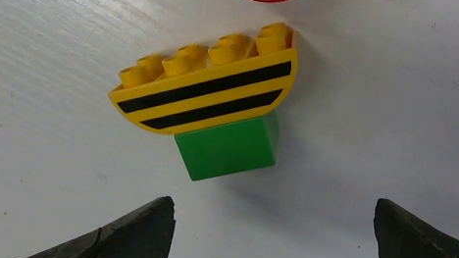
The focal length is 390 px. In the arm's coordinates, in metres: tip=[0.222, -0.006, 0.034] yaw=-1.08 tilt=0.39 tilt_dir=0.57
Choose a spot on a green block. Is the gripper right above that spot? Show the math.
Green block: at (228, 146)
Where the gripper would land: (277, 171)
Error right in the picture ≈ -0.015 m
Error up in the picture ≈ 0.026 m
Picture right, in the arm's axes = (cos(yaw), sin(yaw)) = (cos(-1.08), sin(-1.08)) = (0.471, -0.882)
Picture up, in the arm's axes = (-sin(yaw), cos(yaw)) = (0.882, 0.471)
Move = error right · picture right + error up · picture up = -0.015 · (0.471, -0.882) + 0.026 · (0.882, 0.471) = (0.016, 0.025) m
New position = tip + move = (0.222, -0.006) + (0.016, 0.025) = (0.238, 0.019) m
Length of the move = √(0.016² + 0.025²) = 0.030 m
Lined up (within 0.02 m)? 0.030 ≥ 0.02, so no
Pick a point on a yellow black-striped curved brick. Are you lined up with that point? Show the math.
Yellow black-striped curved brick: at (205, 87)
Where the gripper would land: (277, 171)
Error right in the picture ≈ -0.021 m
Error up in the picture ≈ 0.048 m
Picture right, in the arm's axes = (cos(yaw), sin(yaw)) = (cos(-1.08), sin(-1.08)) = (0.471, -0.882)
Picture up, in the arm's axes = (-sin(yaw), cos(yaw)) = (0.882, 0.471)
Move = error right · picture right + error up · picture up = -0.021 · (0.471, -0.882) + 0.048 · (0.882, 0.471) = (0.032, 0.041) m
New position = tip + move = (0.222, -0.006) + (0.032, 0.041) = (0.254, 0.035) m
Length of the move = √(0.032² + 0.041²) = 0.052 m
Lined up (within 0.02 m)? 0.052 ≥ 0.02, so no
